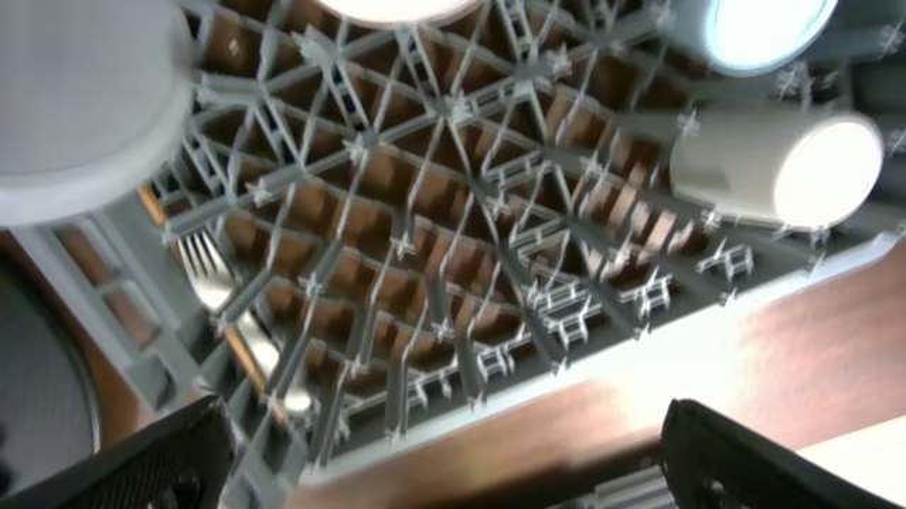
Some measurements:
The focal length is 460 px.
The grey rack at <517, 106> sideways from the fingers: how far? 4.3 centimeters right
Relative to the gripper, is the fork on the left? yes
What's the z-distance of the fork from the camera? 28.4 centimeters
